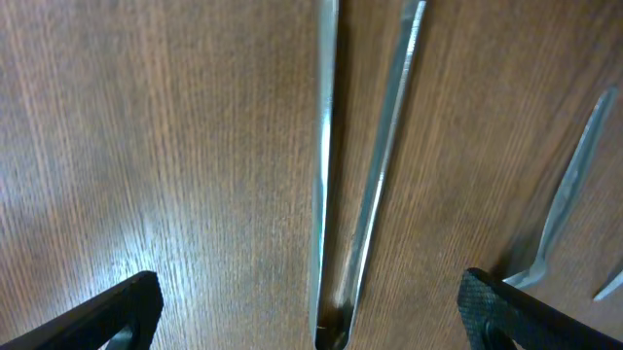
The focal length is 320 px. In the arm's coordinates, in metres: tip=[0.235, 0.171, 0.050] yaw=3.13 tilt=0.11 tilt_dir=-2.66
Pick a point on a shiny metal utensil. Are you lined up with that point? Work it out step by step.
Shiny metal utensil: pixel (529, 277)
Spot straight below the gripper: (298, 193)
Error right in the image ~ 0.138 m
Error up in the image ~ -0.061 m
Image right, in the arm's axes = (cos(yaw), sin(yaw)) = (cos(3.13), sin(3.13)) = (-1.000, 0.012)
Image up, in the arm's axes = (-sin(yaw), cos(yaw)) = (-0.012, -1.000)
Move = error right * image right + error up * image up = 0.138 * (-1.000, 0.012) + (-0.061) * (-0.012, -1.000) = (-0.137, 0.063) m
Goal = tip + move = (0.235, 0.171) + (-0.137, 0.063) = (0.098, 0.234) m
Length of the move = sqrt((-0.137)**2 + 0.063**2) = 0.151 m
Lined up (within 0.02 m)? 0.151 >= 0.02, so no
